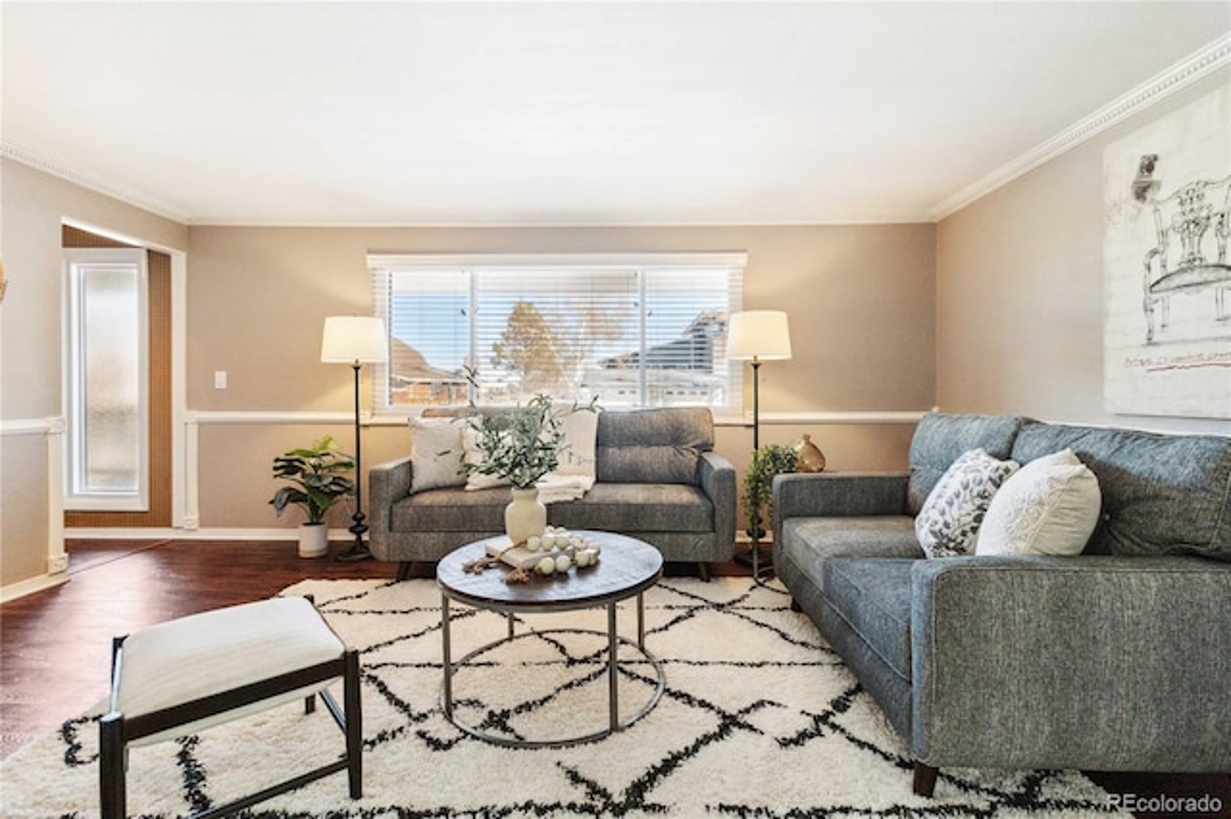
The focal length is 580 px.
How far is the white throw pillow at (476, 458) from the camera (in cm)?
337.0
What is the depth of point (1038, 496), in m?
1.625
